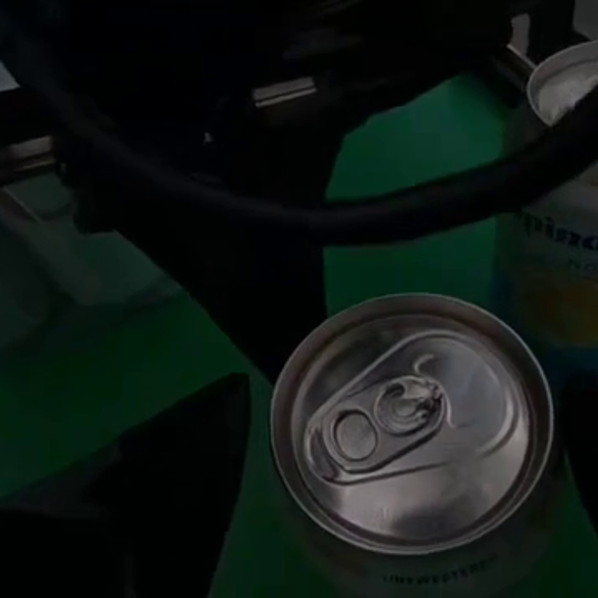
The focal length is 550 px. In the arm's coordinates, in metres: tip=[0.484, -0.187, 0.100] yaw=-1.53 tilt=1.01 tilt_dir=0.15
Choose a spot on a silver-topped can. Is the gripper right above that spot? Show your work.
Silver-topped can: pixel (411, 436)
Where the gripper would land: (392, 393)
Gap right in the image ≈ 0.003 m
Gap up in the image ≈ -0.008 m
Image right, in the arm's axes = (cos(yaw), sin(yaw)) = (cos(-1.53), sin(-1.53)) = (0.041, -0.999)
Image up, in the arm's axes = (-sin(yaw), cos(yaw)) = (0.999, 0.041)
Move = gap right × image right + gap up × image up = 0.003 × (0.041, -0.999) + (-0.008) × (0.999, 0.041) = (-0.008, -0.003) m
Goal = tip + move = (0.484, -0.187) + (-0.008, -0.003) = (0.476, -0.190) m
Length of the move = √((-0.008)² + (-0.003)²) = 0.009 m
Lined up (within 0.02 m)? 0.009 < 0.02, so yes
